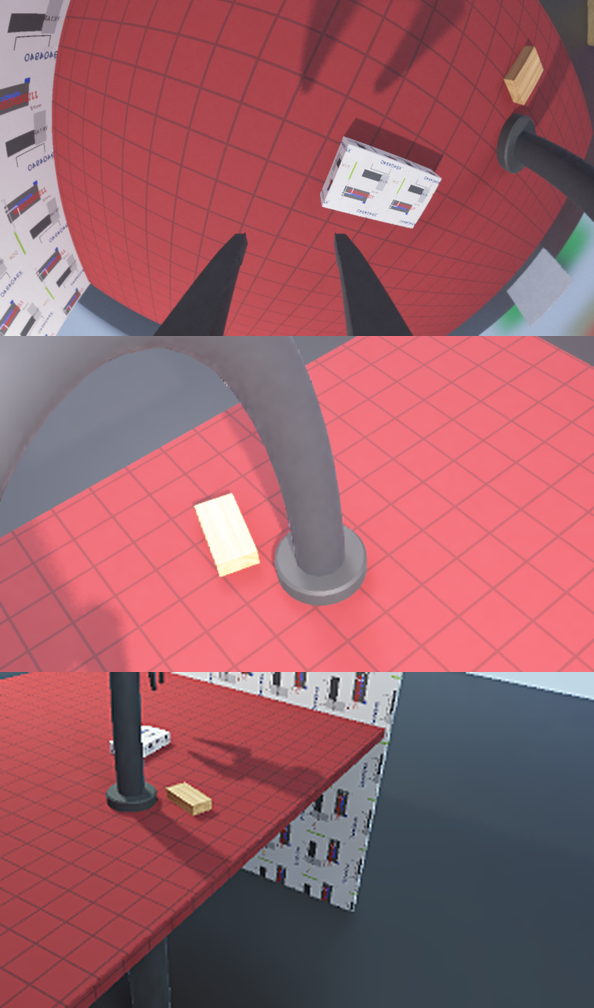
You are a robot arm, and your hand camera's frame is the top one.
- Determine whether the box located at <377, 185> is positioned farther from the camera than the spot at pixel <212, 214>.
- no
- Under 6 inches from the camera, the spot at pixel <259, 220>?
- no
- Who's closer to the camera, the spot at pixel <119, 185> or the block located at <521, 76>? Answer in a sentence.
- In the comparison between the spot at pixel <119, 185> and the block located at <521, 76>, the closer to the camera is the block located at <521, 76>.
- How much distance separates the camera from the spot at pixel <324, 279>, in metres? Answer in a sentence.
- In camera coordinates, the spot at pixel <324, 279> has a depth of 0.310 metres.
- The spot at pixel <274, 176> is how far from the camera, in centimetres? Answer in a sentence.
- The distance between the lens and the spot at pixel <274, 176> is 24.0 centimetres.
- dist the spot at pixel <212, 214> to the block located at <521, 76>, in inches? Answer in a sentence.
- The distance from the spot at pixel <212, 214> to the block located at <521, 76> is 17.6 inches.
